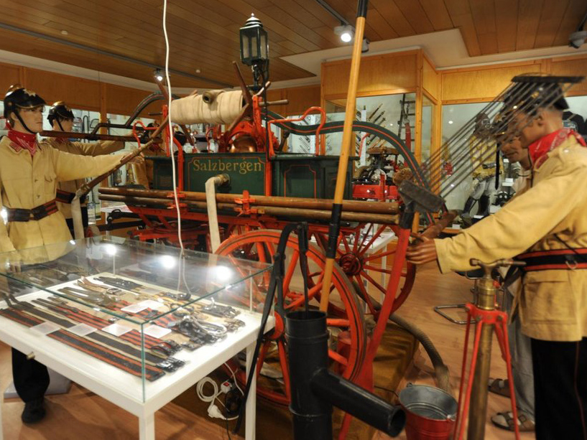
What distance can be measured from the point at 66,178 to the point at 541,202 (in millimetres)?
2751

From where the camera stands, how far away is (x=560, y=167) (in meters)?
1.67

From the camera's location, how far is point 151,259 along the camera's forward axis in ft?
7.63

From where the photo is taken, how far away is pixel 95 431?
94.4 inches

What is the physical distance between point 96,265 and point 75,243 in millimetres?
405

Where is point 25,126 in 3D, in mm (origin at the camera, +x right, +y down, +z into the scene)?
(-1658, -579, 2510)

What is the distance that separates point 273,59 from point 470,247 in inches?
210

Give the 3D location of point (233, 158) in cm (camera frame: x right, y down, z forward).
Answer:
(-42, -43, 295)

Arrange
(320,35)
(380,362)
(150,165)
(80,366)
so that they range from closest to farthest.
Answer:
(80,366), (380,362), (150,165), (320,35)

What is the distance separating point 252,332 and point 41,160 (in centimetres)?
184

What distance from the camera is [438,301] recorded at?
492 cm

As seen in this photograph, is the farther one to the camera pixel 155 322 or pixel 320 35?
pixel 320 35

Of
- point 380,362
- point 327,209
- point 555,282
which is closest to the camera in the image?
point 555,282

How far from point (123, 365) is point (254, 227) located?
200 cm

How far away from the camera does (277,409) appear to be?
8.15ft

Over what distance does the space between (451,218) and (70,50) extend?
5619 millimetres

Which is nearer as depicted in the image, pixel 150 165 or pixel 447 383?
pixel 447 383

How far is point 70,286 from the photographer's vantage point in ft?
6.23

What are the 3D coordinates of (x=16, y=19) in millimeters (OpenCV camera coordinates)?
(-2989, -2177, 4375)

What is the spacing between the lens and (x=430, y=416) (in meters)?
2.46

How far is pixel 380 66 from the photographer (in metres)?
5.79

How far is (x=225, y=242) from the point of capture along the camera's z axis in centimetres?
266

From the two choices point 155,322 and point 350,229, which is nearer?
point 155,322
